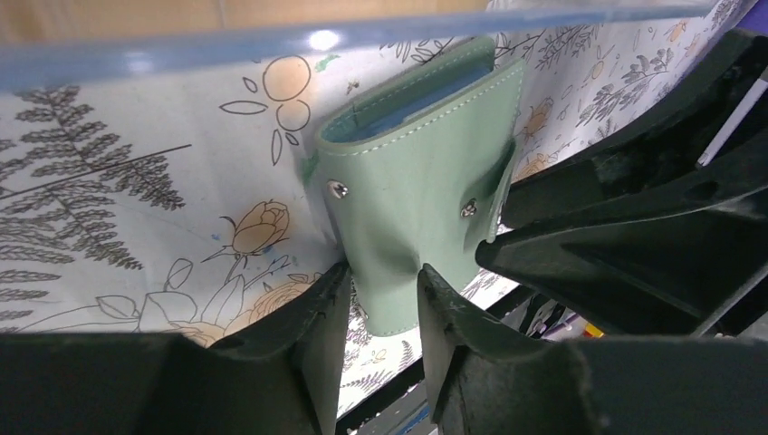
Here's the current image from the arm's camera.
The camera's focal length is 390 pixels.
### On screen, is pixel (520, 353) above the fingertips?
no

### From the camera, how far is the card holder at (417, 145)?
11.5 cm

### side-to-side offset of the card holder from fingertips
1.1 cm right

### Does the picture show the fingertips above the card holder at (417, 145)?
no

